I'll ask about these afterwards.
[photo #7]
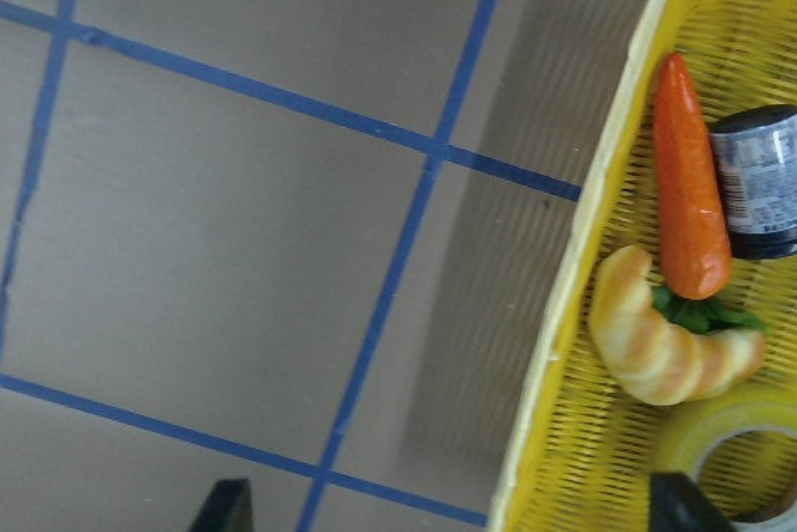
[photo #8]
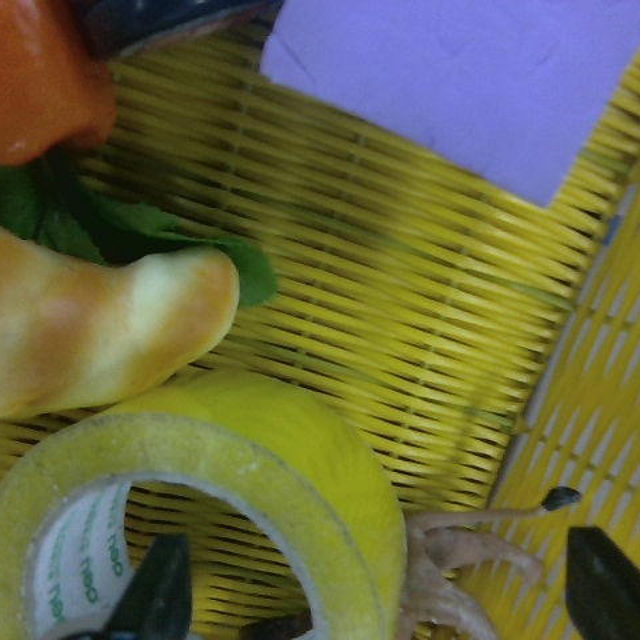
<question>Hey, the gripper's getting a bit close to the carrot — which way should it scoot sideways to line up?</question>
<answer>Left.</answer>
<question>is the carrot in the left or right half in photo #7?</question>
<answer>Right.</answer>
